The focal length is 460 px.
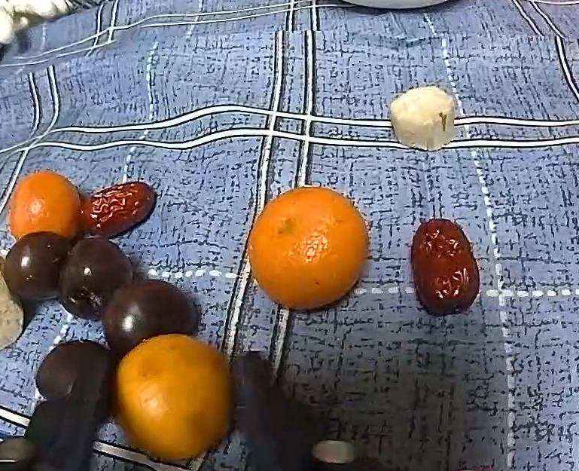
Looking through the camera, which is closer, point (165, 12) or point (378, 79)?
point (378, 79)

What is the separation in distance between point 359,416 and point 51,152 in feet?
0.642

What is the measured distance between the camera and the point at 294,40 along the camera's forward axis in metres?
0.225

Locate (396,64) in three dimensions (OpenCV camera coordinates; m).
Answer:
(0.058, -0.085, 0.222)

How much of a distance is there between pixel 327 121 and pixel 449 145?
5.5cm

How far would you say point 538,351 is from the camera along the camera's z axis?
0.124 m

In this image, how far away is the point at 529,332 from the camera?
0.424 feet

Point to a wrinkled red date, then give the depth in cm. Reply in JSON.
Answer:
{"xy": [446, 265], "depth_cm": 13.2}

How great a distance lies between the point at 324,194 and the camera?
136 millimetres

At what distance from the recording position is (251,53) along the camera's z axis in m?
0.226

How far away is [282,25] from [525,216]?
0.190m

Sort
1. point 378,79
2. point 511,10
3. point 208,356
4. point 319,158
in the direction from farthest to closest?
point 511,10 → point 378,79 → point 319,158 → point 208,356

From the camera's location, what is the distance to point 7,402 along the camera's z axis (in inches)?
5.38

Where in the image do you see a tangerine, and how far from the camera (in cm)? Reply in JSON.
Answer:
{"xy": [175, 395], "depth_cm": 10.4}

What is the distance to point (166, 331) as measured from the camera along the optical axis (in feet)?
0.419

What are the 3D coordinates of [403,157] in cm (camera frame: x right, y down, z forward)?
(4.8, -3.1, 18.4)

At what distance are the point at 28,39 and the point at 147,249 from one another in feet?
1.054

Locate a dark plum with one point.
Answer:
(73, 371)

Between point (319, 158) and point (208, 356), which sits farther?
point (319, 158)

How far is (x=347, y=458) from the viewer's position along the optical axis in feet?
0.273
